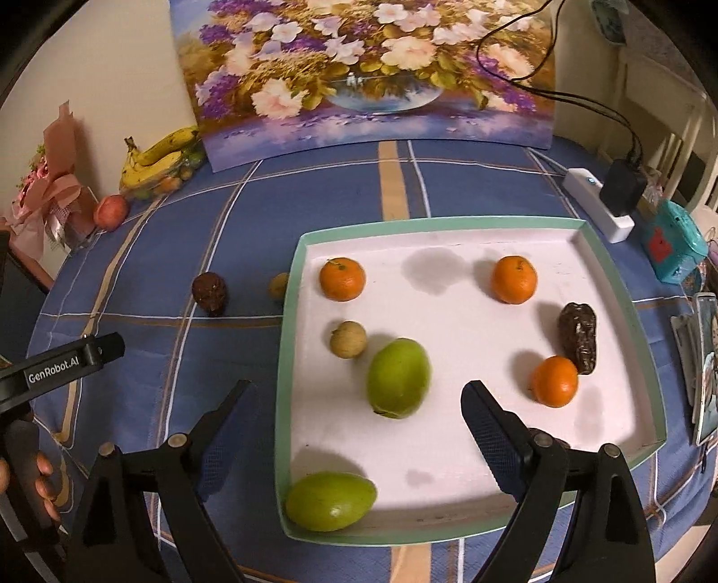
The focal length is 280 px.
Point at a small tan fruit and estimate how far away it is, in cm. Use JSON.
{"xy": [348, 343], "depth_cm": 18.1}
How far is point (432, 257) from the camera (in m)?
0.233
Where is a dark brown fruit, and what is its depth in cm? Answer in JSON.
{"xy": [207, 286], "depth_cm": 22.3}
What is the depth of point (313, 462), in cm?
16.1
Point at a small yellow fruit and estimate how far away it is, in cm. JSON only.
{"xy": [278, 286], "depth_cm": 21.9}
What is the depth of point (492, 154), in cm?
32.1
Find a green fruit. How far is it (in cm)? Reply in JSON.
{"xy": [325, 501], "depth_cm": 12.2}
